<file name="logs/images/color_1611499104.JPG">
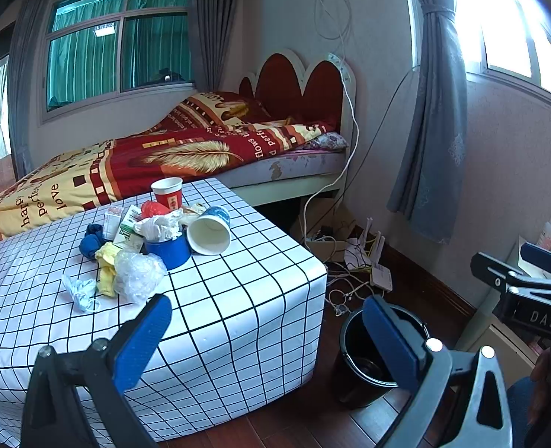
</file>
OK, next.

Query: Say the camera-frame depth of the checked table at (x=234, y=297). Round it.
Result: Around 0.29 m.
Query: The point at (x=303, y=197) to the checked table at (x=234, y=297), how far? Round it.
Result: About 0.95 m apart.
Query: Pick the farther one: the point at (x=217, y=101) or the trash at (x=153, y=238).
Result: The point at (x=217, y=101), by depth.
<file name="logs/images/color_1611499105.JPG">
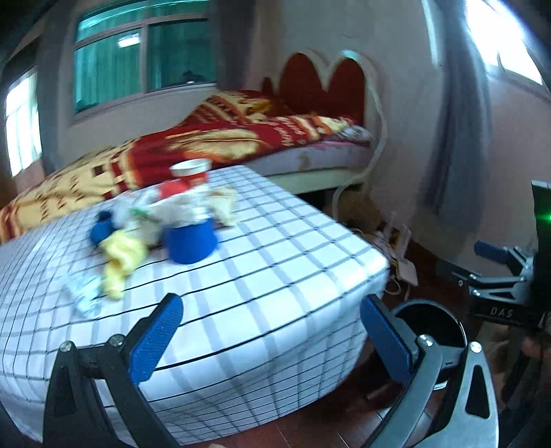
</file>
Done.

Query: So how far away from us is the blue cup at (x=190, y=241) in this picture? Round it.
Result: 0.24 m.
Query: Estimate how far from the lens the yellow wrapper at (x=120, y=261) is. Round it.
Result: It's about 0.21 m away.
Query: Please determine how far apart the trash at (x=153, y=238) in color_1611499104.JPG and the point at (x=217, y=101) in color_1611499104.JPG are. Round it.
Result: Roughly 1.50 m.
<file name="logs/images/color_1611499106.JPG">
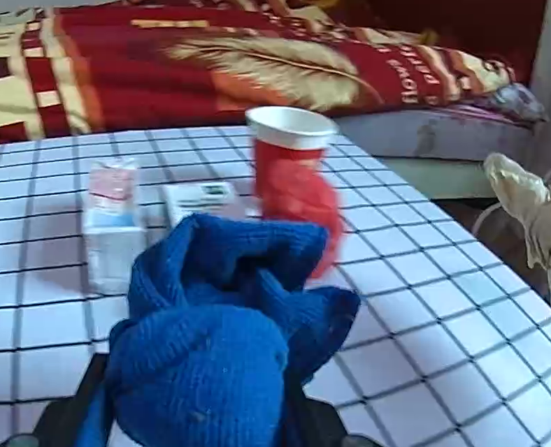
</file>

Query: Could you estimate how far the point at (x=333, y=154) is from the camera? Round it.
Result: About 0.53 m.
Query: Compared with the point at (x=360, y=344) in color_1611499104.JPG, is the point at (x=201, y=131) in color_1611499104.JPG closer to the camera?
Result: No.
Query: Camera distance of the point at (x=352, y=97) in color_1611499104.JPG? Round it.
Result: Looks like 0.98 m.
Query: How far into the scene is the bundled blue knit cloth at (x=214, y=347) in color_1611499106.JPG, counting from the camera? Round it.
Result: Depth: 0.09 m.
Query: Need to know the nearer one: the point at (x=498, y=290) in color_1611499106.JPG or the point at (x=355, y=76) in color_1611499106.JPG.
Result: Closer: the point at (x=498, y=290) in color_1611499106.JPG
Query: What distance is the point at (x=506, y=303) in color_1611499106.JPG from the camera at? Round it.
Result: About 0.32 m.
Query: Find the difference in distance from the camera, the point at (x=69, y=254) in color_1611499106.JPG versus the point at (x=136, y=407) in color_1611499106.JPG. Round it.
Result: About 0.20 m further away.
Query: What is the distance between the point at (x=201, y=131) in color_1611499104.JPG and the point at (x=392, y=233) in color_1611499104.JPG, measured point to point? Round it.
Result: Estimated: 1.11 m.
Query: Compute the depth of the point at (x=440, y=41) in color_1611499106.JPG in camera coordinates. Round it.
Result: Roughly 1.11 m from the viewpoint.
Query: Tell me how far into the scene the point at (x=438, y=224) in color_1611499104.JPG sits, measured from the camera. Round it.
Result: 0.65 m or so.
